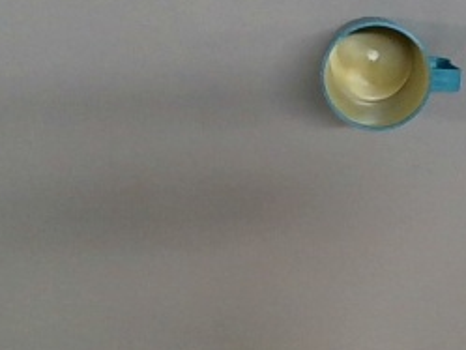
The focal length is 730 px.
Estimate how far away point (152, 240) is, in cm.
67.2
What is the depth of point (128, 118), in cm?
65.0
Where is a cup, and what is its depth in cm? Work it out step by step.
Position in the image: (380, 77)
Edges: (331, 43), (420, 109)
Span in pixels = √((420 - 331)² + (109 - 43)²) = 111 px
Real span ≈ 9.6 cm
Depth = focal length × real span / span in pixels = 730 × 9.6 / 111 = 63.1 cm
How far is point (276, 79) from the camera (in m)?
0.639
